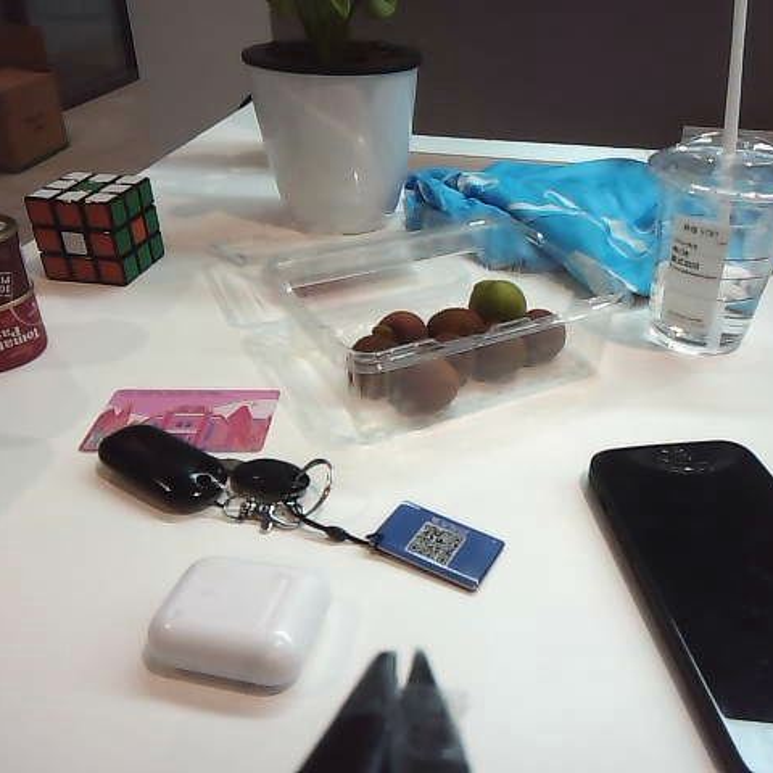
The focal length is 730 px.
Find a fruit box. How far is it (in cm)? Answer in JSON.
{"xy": [445, 322], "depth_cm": 41.7}
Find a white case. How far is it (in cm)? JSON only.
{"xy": [237, 619], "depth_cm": 24.7}
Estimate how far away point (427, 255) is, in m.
0.529
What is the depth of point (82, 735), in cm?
23.2
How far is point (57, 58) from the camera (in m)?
2.222
